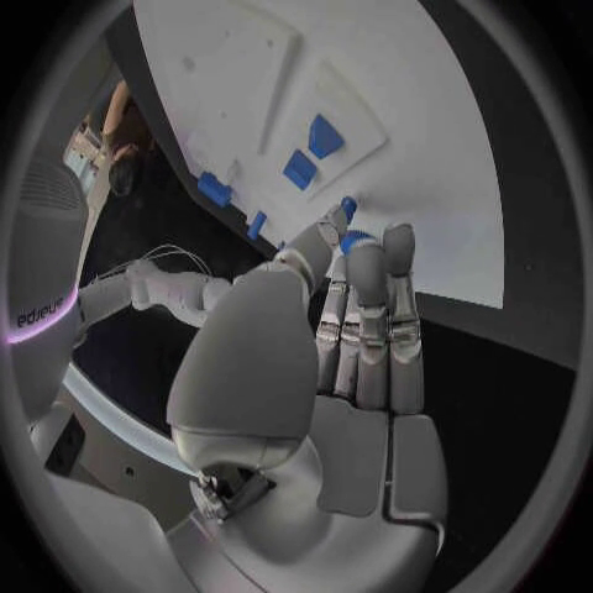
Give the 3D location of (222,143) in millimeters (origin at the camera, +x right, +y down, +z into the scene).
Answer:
(-86, -139, 148)

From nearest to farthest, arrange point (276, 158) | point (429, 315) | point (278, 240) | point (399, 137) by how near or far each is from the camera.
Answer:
1. point (399, 137)
2. point (276, 158)
3. point (429, 315)
4. point (278, 240)

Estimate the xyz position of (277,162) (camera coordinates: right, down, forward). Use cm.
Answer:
(-2.1, -10.5, 14.2)

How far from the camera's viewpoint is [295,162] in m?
0.11

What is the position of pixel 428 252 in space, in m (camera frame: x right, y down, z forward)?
(0.116, -0.032, 0.121)

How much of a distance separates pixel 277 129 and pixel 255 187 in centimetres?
11.5

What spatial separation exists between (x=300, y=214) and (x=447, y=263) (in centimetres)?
17.1

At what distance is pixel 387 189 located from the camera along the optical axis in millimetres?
102

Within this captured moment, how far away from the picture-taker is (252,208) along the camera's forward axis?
0.28 meters

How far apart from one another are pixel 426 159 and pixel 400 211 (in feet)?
0.15

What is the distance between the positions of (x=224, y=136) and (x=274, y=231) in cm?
17.4

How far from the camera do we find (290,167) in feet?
0.36

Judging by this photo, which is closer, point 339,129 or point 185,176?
point 339,129

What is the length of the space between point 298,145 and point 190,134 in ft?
0.59

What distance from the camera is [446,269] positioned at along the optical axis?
11.8 centimetres

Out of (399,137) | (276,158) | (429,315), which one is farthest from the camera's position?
(429,315)

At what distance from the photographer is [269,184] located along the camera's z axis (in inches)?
7.32

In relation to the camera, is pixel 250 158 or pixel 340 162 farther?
pixel 250 158

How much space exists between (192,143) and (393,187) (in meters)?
0.23

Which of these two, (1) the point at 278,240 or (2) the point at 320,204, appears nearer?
(2) the point at 320,204

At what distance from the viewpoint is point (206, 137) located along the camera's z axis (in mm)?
146

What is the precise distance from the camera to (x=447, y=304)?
16.2 centimetres

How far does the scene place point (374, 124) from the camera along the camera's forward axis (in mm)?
67
